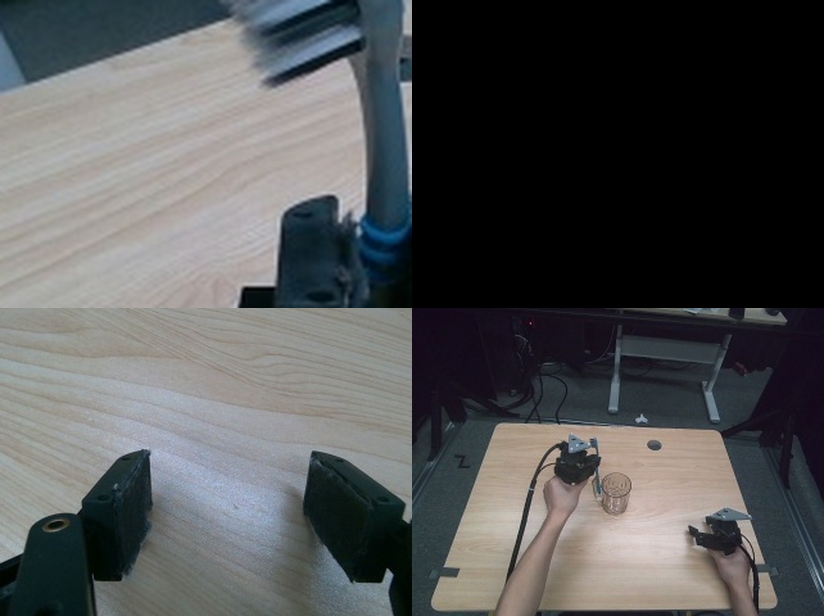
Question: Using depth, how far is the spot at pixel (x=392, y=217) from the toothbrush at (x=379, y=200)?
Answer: The spot at pixel (x=392, y=217) and the toothbrush at (x=379, y=200) are 0.3 centimeters apart.

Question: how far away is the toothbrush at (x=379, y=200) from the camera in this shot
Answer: The estimated depth of the toothbrush at (x=379, y=200) from the camera is 9.2 centimeters.

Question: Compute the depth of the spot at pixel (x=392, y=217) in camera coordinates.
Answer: The photo places the spot at pixel (x=392, y=217) at a depth of 9.2 centimeters.

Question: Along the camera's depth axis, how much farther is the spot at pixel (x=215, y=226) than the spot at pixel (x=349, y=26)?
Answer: The range offset of the spot at pixel (x=215, y=226) beyond the spot at pixel (x=349, y=26) is 22.4 centimeters.

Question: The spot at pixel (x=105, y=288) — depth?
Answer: The spot at pixel (x=105, y=288) sits 28.1 centimeters from the camera.

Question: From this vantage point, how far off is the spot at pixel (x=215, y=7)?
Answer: Along the camera's viewing axis, the spot at pixel (x=215, y=7) is 161.3 centimeters out.

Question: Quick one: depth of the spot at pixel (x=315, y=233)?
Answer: From the lens, the spot at pixel (x=315, y=233) is about 9.5 centimeters away.

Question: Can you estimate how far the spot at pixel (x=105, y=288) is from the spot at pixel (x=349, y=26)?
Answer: The distance separating the spot at pixel (x=349, y=26) and the spot at pixel (x=105, y=288) is roughly 22.3 centimeters.

